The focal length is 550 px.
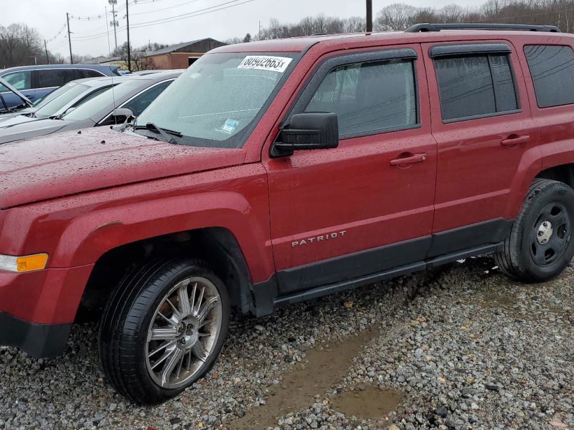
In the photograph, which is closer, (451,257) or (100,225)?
(100,225)

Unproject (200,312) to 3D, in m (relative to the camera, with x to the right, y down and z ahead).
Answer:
(-0.49, 0.54, 3.05)

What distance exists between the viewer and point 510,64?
4.07 metres

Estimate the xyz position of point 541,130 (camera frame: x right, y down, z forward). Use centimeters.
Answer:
(190, -64, 416)

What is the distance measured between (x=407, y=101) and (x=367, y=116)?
1.13 feet

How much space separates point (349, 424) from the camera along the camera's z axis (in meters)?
2.87

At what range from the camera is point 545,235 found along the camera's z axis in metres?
4.52

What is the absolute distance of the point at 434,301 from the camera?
431 cm

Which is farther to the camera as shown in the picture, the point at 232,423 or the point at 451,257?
the point at 451,257

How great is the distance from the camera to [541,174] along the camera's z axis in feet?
14.8

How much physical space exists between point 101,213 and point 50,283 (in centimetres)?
39

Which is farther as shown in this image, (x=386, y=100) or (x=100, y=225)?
(x=386, y=100)

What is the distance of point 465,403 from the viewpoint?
302 centimetres

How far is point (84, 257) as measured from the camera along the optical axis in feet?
8.29

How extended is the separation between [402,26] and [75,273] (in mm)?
54884

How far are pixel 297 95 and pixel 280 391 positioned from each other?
1.71 m

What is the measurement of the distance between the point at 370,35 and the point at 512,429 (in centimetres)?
243

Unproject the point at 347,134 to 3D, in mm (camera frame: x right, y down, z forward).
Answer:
(363, -492, 3332)

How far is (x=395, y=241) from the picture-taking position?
3.64 metres

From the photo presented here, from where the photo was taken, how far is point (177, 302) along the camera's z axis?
2968 mm

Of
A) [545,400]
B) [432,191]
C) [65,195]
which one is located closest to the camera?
[65,195]

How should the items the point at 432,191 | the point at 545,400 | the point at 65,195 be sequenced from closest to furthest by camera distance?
1. the point at 65,195
2. the point at 545,400
3. the point at 432,191

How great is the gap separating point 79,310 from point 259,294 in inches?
40.5
